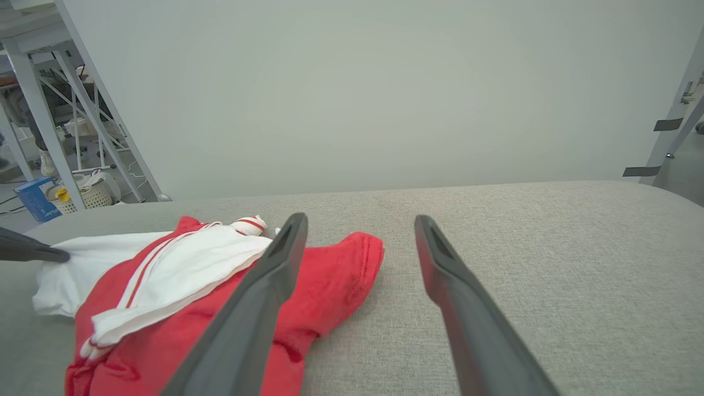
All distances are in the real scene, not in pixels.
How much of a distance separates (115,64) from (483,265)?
0.775 metres

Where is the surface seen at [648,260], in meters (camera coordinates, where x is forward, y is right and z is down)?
(0.219, 0.255, 0.055)

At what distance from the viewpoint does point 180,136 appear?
24.43 inches

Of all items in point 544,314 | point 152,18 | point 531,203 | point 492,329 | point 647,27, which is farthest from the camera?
point 152,18

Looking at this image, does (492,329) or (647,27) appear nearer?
(492,329)

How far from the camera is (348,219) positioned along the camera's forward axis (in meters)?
0.313

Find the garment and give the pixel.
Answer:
[325, 291]

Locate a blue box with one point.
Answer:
(35, 198)

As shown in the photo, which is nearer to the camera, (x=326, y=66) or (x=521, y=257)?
(x=521, y=257)

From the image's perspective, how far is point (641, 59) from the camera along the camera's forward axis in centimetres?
37.7

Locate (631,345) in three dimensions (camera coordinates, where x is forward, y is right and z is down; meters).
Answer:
(0.164, 0.181, 0.096)

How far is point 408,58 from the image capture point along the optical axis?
0.443 metres

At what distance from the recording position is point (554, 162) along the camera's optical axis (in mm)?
480

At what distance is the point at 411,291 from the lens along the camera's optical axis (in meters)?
0.219

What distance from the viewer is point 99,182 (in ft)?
3.827

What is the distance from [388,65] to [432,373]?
1.438ft

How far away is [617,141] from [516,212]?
1.063ft

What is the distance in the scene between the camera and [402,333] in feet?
0.624

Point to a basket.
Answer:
[91,196]

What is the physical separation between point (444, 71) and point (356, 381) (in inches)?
17.63
